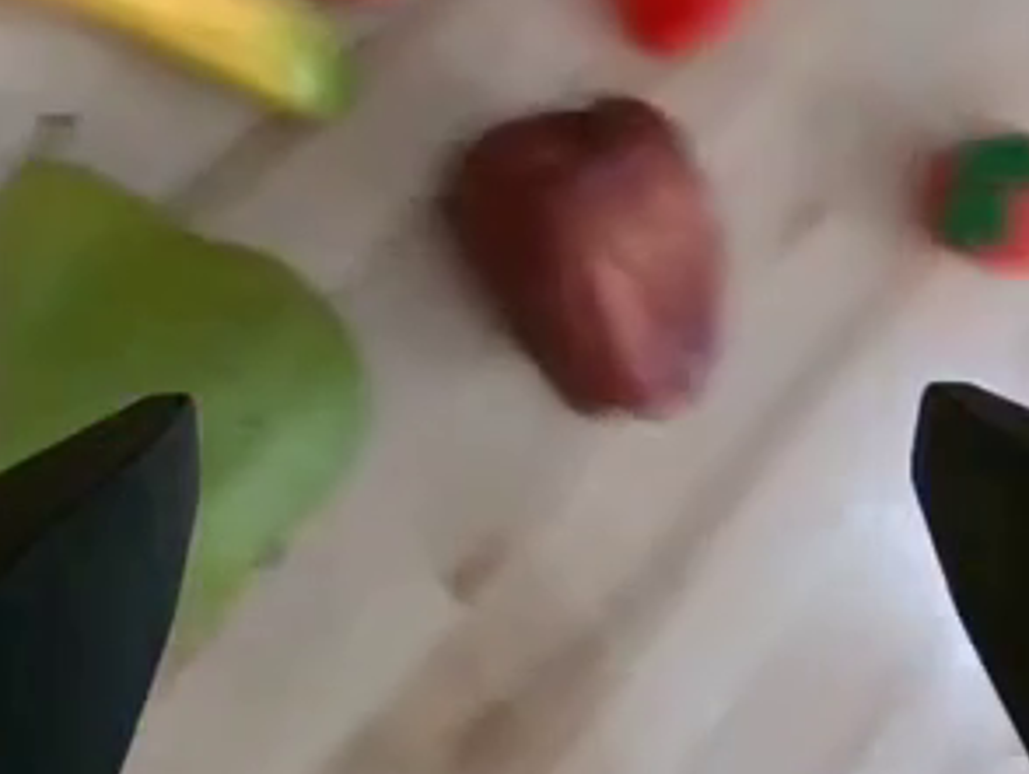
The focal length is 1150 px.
(1) In the photo, is the dark red fruit at pixel 586,250 further right or further left than the green pear?
Solution: right
(2) Would you say the dark red fruit at pixel 586,250 is narrower than 2cm? Write 1 for yes and 0 for no.
Solution: 0
